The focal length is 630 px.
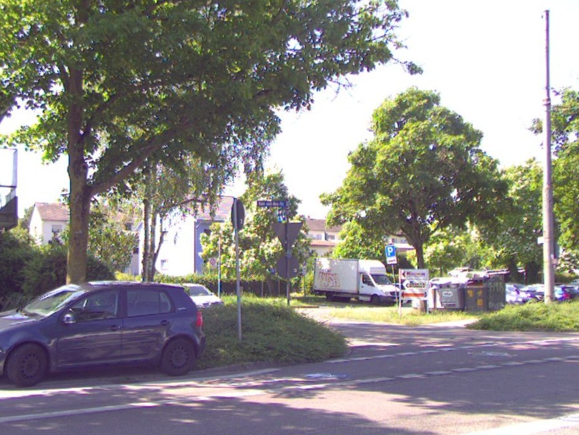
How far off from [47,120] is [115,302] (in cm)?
569

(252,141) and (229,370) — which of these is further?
(252,141)

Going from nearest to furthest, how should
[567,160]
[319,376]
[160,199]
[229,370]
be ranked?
[319,376]
[229,370]
[160,199]
[567,160]

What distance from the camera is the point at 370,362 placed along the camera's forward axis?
11.6 metres

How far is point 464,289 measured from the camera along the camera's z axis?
33745mm

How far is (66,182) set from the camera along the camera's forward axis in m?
12.5

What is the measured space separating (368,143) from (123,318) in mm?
21008

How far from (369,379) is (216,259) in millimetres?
32412

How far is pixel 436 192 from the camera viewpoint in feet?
103

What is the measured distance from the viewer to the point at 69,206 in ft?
40.8

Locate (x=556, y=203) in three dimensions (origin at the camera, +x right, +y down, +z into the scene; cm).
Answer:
(937, -43, 2526)

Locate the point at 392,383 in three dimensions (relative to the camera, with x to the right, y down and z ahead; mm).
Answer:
(1377, 2200, 9043)

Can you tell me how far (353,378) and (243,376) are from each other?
1634 millimetres

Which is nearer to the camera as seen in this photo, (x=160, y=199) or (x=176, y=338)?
(x=176, y=338)

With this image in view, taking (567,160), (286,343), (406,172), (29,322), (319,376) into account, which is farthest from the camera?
(406,172)

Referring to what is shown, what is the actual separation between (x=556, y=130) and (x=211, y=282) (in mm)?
29181

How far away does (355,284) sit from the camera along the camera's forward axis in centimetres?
4706

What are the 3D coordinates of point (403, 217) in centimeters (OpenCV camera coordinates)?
(519, 6, 3142)

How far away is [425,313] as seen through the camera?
25409mm

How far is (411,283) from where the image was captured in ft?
92.3

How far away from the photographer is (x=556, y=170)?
2501cm

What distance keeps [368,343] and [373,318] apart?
9026 mm

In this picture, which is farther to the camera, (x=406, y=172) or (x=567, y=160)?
(x=406, y=172)
